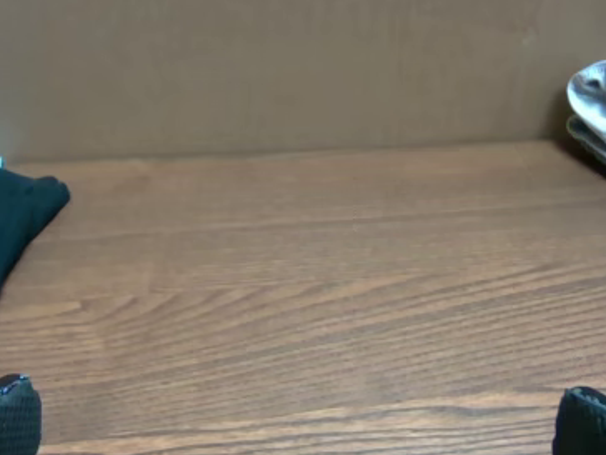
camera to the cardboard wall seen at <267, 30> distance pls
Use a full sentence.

The cardboard wall seen at <267, 30> is at a depth of 550 mm.

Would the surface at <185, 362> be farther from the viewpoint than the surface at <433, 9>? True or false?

False

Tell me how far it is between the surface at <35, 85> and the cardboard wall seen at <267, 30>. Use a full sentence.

The 3D distance between the surface at <35, 85> and the cardboard wall seen at <267, 30> comes to 244 mm.

